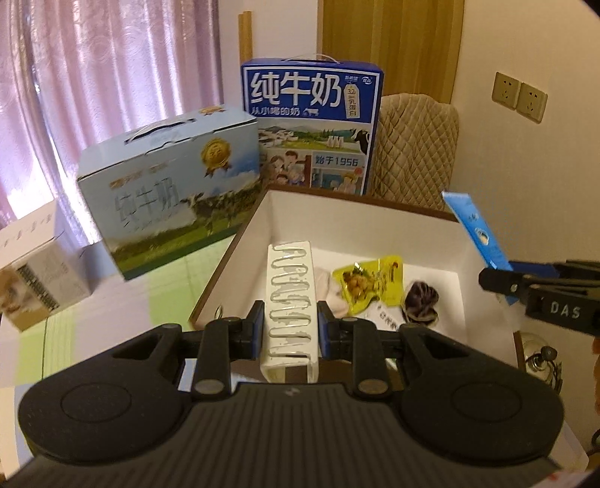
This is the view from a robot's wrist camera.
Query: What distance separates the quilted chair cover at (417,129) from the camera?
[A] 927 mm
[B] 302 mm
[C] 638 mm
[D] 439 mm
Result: C
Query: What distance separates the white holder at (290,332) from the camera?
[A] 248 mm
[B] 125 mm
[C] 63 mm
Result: B
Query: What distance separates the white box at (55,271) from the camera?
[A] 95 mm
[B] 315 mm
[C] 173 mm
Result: B
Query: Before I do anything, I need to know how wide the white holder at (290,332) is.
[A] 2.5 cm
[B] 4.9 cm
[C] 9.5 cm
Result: A
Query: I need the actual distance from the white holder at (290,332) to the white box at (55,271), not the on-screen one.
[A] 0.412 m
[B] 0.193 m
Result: A
